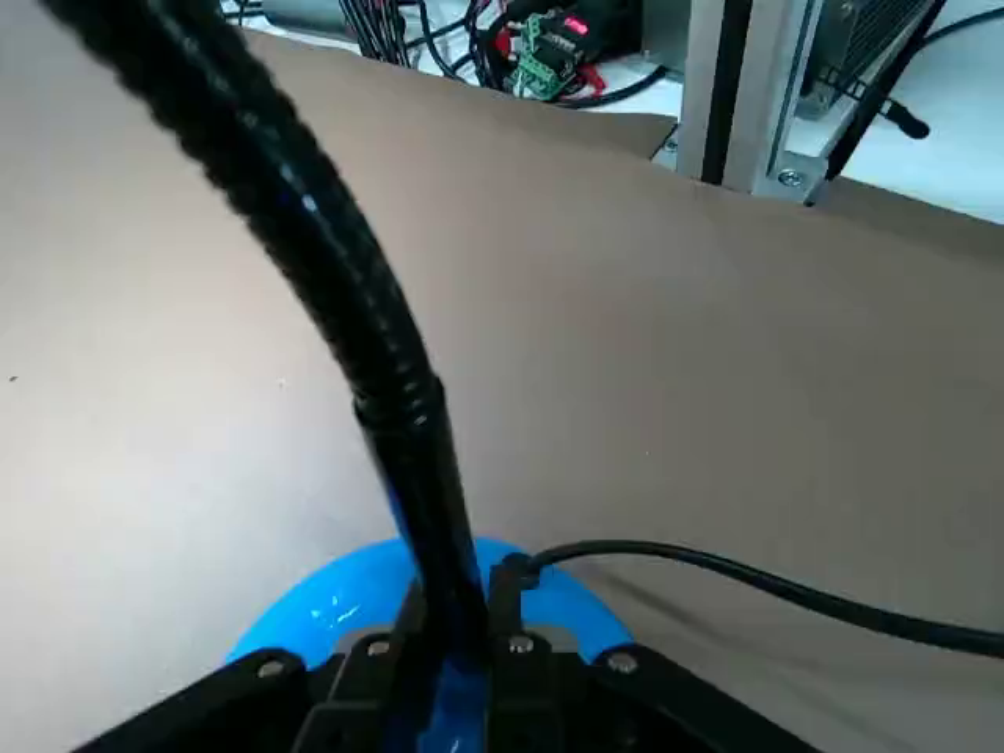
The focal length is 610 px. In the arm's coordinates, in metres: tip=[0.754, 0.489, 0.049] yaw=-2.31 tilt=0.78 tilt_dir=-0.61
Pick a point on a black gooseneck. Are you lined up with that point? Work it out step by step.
Black gooseneck: at (322, 251)
Spot straight below the gripper: (470, 591)
Error right in the picture: about 0.007 m (as if seen from straight overhead; perspective puts the point's pixel left of the landing spot)
Error up in the picture: about -0.005 m (as if seen from straight overhead; perspective puts the point's pixel above the landing spot)
Picture right, in the arm's axes = (cos(yaw), sin(yaw)) = (cos(-2.31), sin(-2.31)) = (-0.674, -0.739)
Picture up, in the arm's axes = (-sin(yaw), cos(yaw)) = (0.739, -0.674)
Move = error right * picture right + error up * picture up = 0.007 * (-0.674, -0.739) + (-0.005) * (0.739, -0.674) = (-0.008, -0.002) m
New position = tip + move = (0.754, 0.489) + (-0.008, -0.002) = (0.746, 0.487) m
Length of the move = sqrt((-0.008)^2 + (-0.002)^2) = 0.008 m
Lined up (within 0.02 m)? 0.008 < 0.02, so yes
